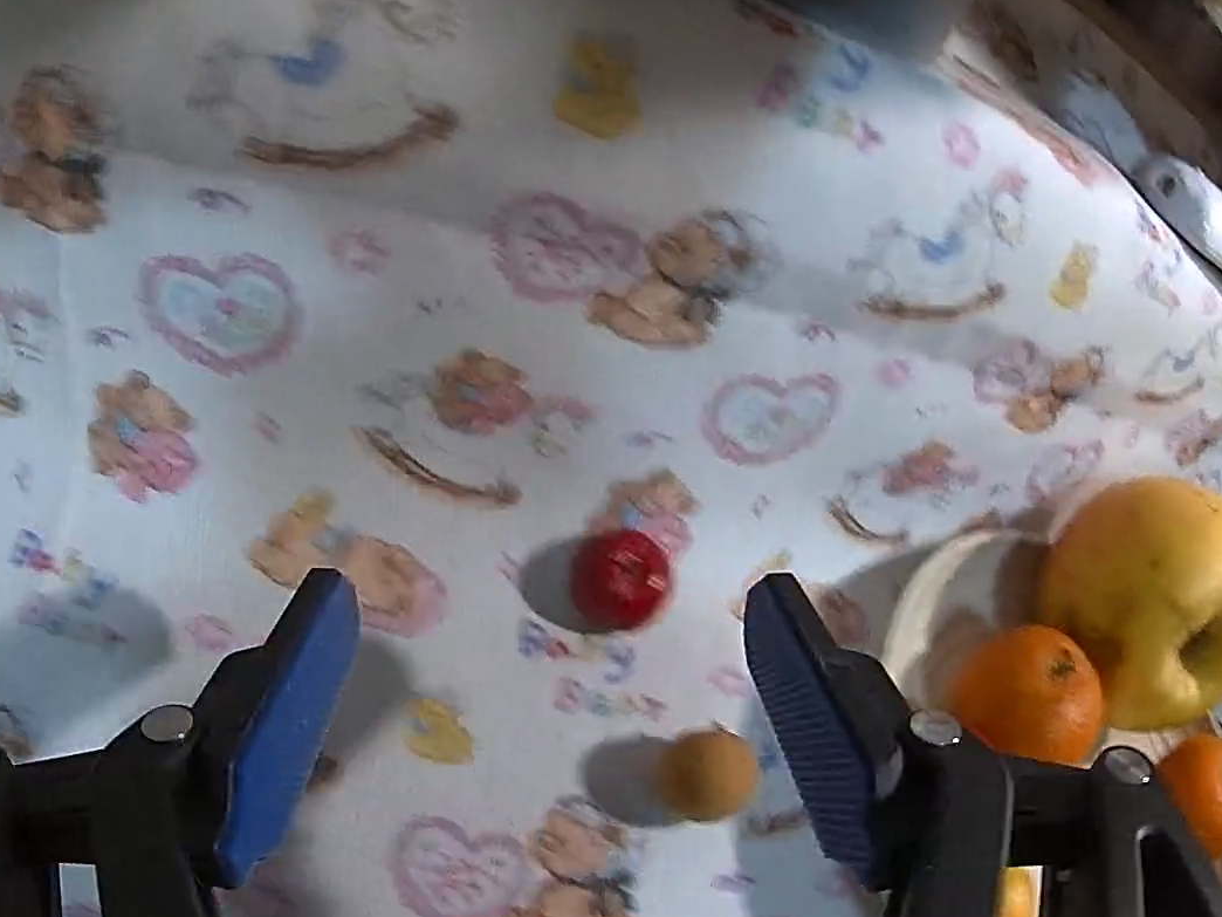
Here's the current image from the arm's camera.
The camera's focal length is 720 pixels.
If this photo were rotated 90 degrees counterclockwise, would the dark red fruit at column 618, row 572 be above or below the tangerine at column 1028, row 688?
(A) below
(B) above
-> A
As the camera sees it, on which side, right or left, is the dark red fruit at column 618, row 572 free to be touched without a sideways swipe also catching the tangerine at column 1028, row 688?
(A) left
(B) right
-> A
